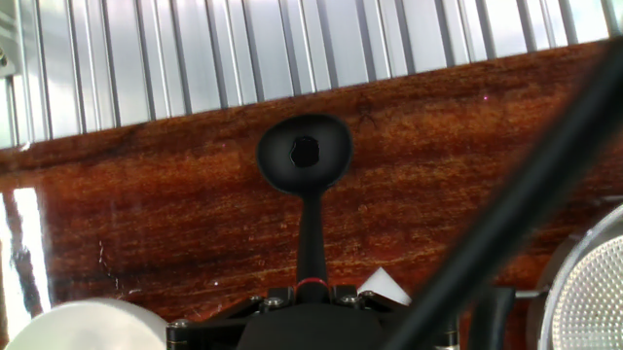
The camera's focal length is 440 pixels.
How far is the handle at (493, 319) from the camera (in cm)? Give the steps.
Physical size ≈ 2.4 cm
Opposite edges: (473, 314), (505, 322)
Size in pixels = √((505 - 473)² + (322 - 314)²) = 33 px
Depth = focal length × physical size / size in pixels = 440 × 2.4 / 33 = 32.0 cm
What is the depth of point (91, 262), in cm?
47.4
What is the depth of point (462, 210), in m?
0.44
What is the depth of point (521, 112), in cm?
44.2
